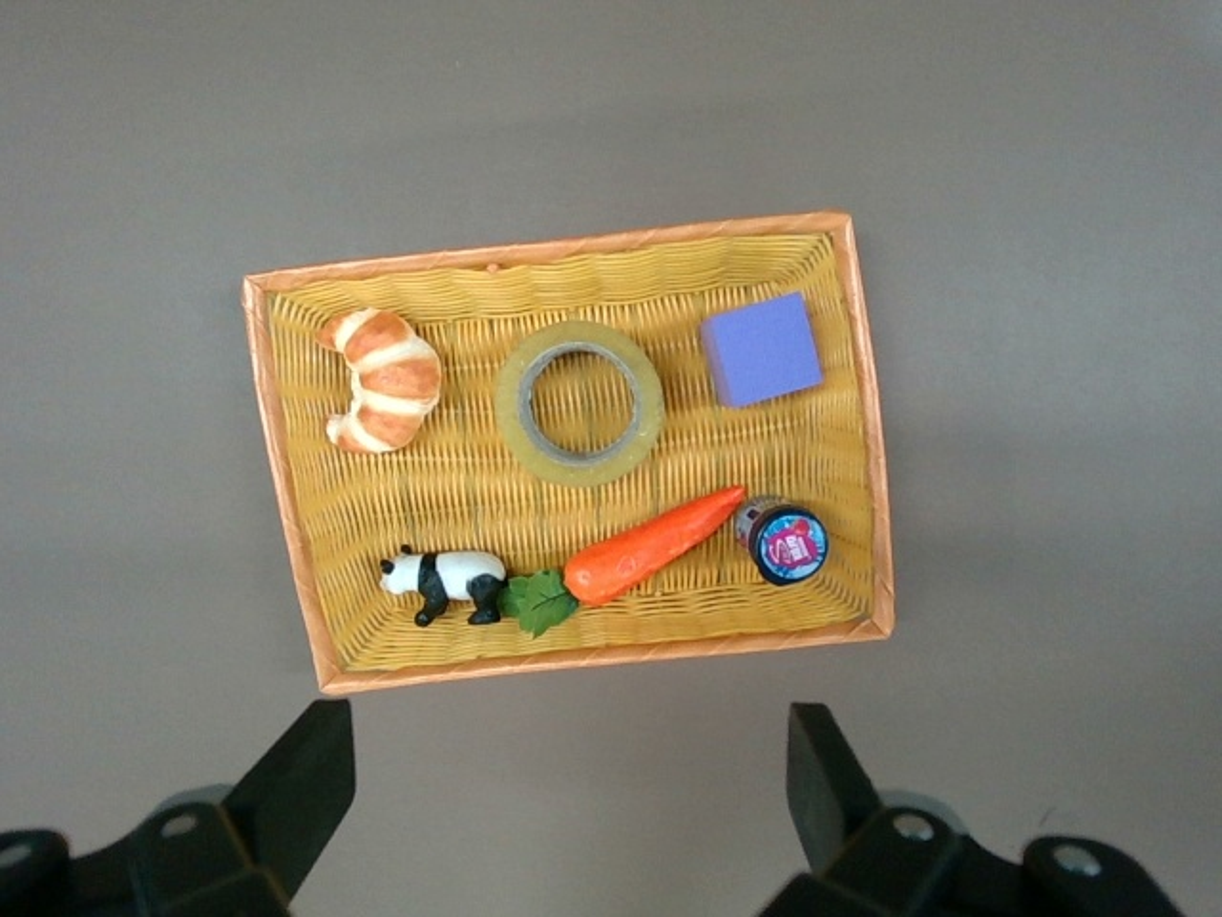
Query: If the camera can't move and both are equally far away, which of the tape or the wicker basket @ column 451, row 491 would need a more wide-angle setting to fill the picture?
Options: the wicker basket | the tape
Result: the wicker basket
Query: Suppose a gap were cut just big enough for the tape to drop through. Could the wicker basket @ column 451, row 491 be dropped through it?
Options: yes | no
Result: no
